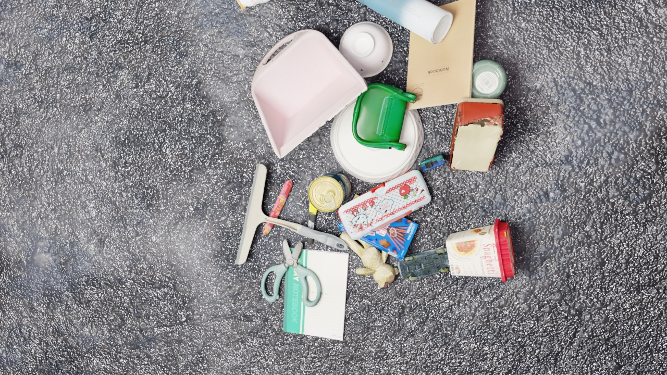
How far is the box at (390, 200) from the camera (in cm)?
102.0
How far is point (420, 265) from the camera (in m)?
1.038
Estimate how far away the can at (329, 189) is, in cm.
103.8
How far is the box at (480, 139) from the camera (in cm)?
93.6
